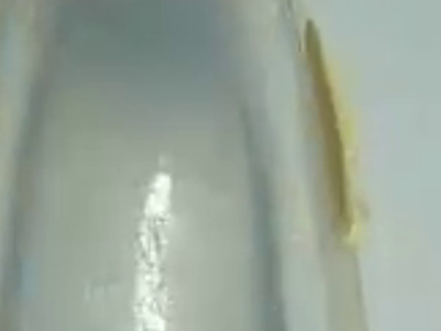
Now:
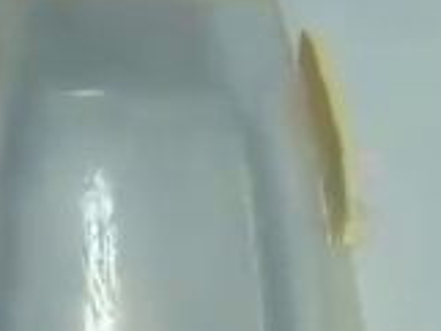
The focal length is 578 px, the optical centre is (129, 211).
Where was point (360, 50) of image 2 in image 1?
out of view
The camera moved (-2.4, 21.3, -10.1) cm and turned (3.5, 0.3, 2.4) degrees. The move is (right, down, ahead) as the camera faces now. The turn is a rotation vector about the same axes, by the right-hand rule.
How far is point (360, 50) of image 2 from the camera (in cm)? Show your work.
Match in image 1: out of view, so can't triangulate
Estimated depth ~ 28.5 cm
